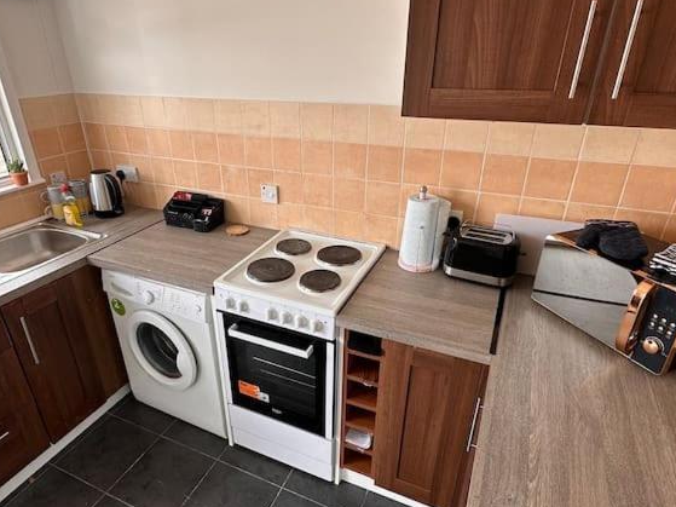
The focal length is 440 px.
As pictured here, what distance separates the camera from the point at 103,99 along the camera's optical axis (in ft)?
7.40

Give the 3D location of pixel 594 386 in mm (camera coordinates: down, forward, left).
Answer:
(339, 1153, -641)

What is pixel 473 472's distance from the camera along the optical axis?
3.03 ft

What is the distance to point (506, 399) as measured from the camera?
1.11m

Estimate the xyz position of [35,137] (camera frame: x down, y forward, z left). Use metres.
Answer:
(-0.59, 2.16, 1.55)

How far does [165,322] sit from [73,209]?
859 millimetres

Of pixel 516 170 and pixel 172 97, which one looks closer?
pixel 516 170

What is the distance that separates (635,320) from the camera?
1.20 meters

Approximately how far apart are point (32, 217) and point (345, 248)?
1.64 meters

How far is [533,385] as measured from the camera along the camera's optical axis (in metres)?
1.16

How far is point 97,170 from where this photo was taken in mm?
2431

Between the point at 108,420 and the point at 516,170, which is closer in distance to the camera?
the point at 516,170

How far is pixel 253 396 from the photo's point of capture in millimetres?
1794

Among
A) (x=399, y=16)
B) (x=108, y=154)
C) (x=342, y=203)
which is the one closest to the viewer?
(x=399, y=16)

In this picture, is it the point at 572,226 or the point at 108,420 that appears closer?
the point at 572,226

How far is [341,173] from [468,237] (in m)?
0.59

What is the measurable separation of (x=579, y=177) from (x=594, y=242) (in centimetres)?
31

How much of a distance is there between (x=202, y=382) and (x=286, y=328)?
614 millimetres

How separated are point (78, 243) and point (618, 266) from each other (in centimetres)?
224

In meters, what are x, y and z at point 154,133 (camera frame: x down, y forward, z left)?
(-0.61, 2.21, 0.95)

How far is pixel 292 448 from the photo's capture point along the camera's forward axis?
1839 mm

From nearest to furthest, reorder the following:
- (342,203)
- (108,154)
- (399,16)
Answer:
(399,16) < (342,203) < (108,154)

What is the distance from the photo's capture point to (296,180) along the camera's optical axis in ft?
6.52
